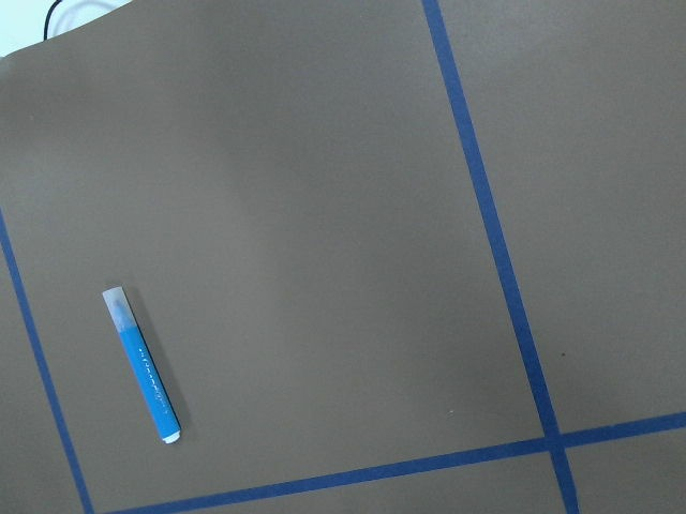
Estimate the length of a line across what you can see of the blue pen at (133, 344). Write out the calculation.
Real span ≈ 13.3 cm
Opposite edges: (111, 289), (174, 442)
Span in the image = sqrt((174 - 111)^2 + (442 - 289)^2) = 165 px
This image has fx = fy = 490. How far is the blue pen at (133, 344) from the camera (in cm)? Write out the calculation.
Distance from the camera = focal length * real span / span in the image = 490 * 13.3 / 165 = 39.5 cm
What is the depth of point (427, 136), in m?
0.339
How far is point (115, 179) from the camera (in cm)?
40.3
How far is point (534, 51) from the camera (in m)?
0.318
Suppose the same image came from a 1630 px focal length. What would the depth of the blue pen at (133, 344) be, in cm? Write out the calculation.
Distance from the camera = focal length * real span / span in the image = 1630 * 13.3 / 165 = 131.4 cm
